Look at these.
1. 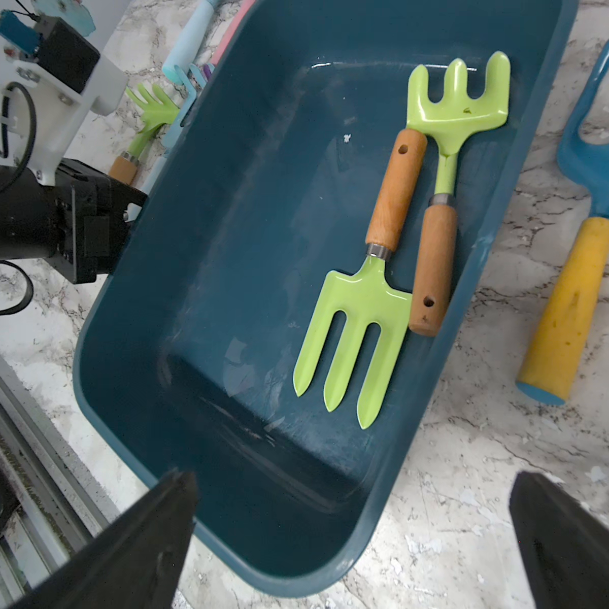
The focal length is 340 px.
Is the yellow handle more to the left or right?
Right
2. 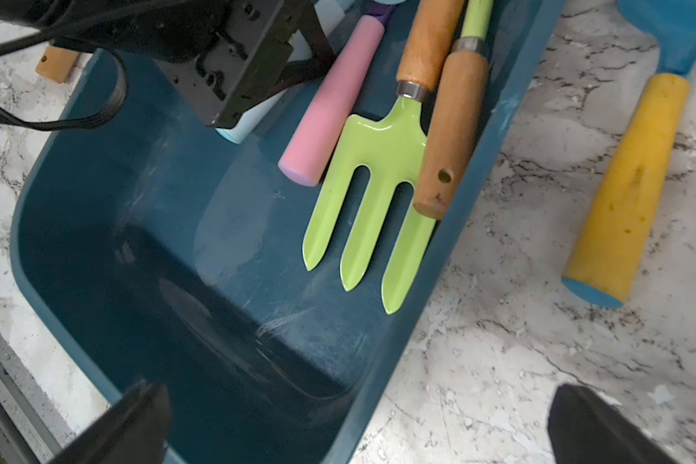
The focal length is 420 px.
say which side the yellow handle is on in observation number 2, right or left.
Right
